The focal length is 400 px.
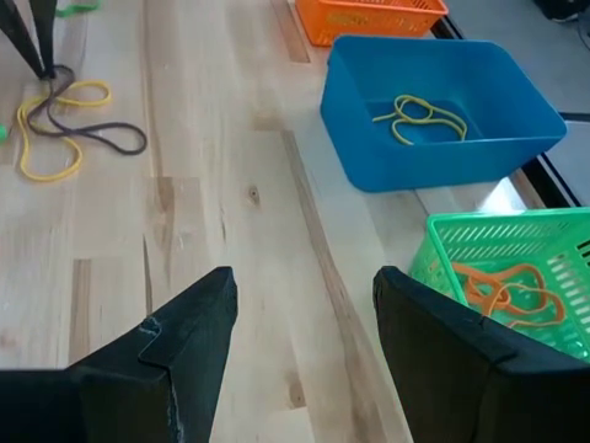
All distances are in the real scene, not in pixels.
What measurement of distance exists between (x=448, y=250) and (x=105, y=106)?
11.52 inches

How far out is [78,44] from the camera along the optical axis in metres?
0.350

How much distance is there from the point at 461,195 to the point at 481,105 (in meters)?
0.117

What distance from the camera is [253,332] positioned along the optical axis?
25.3cm

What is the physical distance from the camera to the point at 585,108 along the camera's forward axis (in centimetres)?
219.0

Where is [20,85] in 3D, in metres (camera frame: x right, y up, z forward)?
(-0.224, 0.111, 0.310)

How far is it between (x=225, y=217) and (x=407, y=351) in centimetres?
22.1

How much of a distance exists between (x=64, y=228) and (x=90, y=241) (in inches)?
0.79

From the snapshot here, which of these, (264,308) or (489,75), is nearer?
(264,308)

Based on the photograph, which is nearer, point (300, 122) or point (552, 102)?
point (300, 122)

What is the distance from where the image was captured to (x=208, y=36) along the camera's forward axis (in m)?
0.402

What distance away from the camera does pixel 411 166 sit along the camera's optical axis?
314mm

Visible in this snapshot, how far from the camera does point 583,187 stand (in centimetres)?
181.4

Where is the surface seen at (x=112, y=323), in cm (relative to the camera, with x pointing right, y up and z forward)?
(-10.9, -6.1, 23.4)

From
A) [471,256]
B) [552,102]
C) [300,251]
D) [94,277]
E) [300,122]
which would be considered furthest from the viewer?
[552,102]

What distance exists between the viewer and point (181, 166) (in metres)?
0.307

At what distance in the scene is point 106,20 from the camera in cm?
37.8
